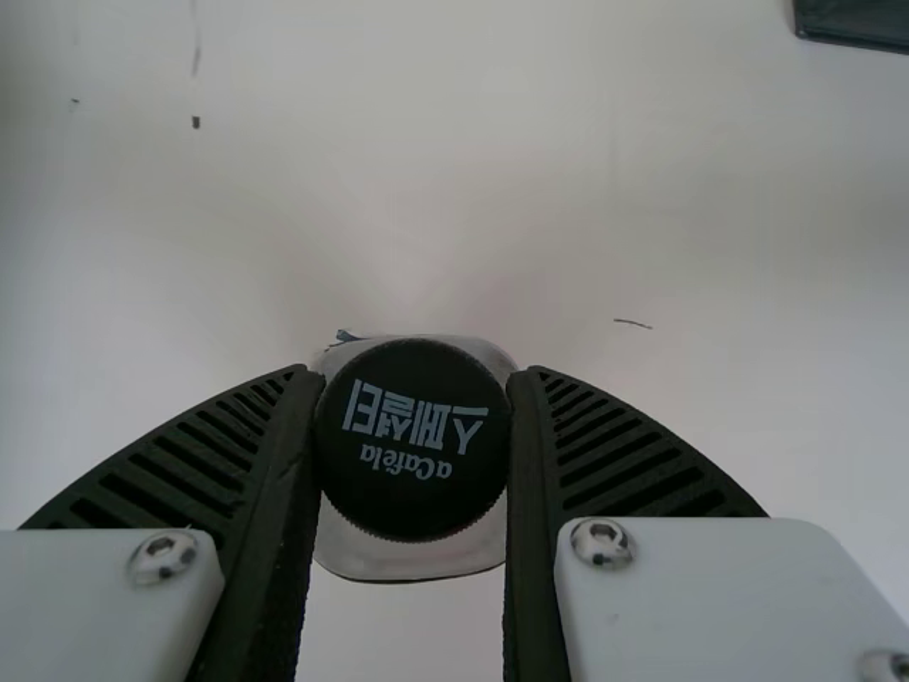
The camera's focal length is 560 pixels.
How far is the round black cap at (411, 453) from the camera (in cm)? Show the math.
Physical size ≈ 3.9 cm
Edge pixels: (411, 338), (411, 540)
Size in the image = 540 − 338 = 202 px
Depth = focal length × physical size ÷ size in the image = 560 × 3.9 ÷ 202 = 10.8 cm
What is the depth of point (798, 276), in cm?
33.4
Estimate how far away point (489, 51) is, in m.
0.315
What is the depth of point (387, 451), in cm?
10.6
